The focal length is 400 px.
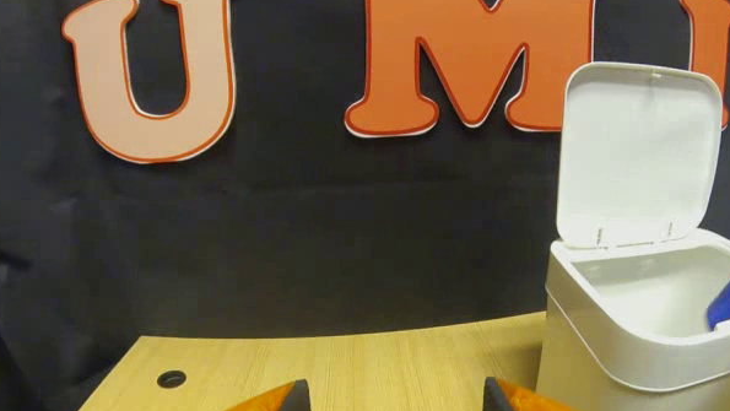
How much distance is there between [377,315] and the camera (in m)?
0.629

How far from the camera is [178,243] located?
56.1cm

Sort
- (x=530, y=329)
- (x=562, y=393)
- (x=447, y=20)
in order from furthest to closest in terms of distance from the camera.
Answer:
(x=530, y=329), (x=447, y=20), (x=562, y=393)

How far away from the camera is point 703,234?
31.9cm

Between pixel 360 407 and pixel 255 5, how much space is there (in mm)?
620

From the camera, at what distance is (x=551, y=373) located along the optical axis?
350 millimetres

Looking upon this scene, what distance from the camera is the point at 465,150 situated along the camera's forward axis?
51.8cm

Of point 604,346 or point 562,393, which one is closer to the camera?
point 604,346

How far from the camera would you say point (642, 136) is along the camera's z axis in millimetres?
307

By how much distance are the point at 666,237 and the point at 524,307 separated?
0.346 meters

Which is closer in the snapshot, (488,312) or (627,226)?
(627,226)

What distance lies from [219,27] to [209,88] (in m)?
0.093

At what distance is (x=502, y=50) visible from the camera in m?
0.451

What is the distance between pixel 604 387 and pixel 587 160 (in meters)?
0.230

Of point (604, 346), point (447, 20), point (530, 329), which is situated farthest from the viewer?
point (530, 329)

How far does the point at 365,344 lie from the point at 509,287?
0.886 feet

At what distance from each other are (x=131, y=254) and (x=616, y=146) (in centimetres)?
69.0

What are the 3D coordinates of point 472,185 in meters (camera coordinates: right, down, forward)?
(0.152, -0.032, 0.539)

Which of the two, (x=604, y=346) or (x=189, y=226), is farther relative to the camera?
(x=189, y=226)

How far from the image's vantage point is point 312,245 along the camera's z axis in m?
0.570

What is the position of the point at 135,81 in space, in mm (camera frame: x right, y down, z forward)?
(-319, -195, 452)

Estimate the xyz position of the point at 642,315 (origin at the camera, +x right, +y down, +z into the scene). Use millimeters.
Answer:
(324, 146, 360)

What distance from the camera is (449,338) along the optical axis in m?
0.625
